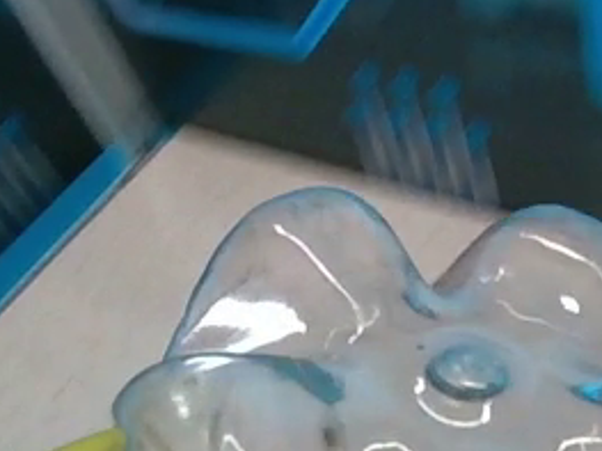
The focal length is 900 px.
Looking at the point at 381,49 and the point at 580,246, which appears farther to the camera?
the point at 381,49

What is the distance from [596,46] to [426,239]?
0.247 metres

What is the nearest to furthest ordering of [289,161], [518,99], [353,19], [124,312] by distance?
[518,99]
[353,19]
[124,312]
[289,161]

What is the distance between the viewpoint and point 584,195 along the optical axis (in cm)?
65.0

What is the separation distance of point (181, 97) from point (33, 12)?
0.157m

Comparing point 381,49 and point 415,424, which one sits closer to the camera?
point 415,424

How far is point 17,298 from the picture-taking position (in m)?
0.868

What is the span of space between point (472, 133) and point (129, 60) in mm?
393

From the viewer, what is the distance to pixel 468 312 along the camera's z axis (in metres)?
0.087

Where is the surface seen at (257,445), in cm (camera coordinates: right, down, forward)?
(-0.3, 1.7, 7.3)

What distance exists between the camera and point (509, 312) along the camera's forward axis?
88 mm

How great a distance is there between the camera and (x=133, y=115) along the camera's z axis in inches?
38.13

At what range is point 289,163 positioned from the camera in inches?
34.01

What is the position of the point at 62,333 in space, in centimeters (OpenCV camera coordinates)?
(-20.1, 9.0, 81.0)

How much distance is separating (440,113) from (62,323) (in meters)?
0.379

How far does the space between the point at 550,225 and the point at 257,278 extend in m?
0.032

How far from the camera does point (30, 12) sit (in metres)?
0.871

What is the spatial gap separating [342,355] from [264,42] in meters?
0.694

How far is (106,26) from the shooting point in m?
0.890

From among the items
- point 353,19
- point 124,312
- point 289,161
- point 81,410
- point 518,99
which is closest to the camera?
point 518,99

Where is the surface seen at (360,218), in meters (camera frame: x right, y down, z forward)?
(0.006, -0.001, 0.094)

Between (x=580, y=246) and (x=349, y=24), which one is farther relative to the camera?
(x=349, y=24)

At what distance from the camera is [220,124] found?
2.948 ft
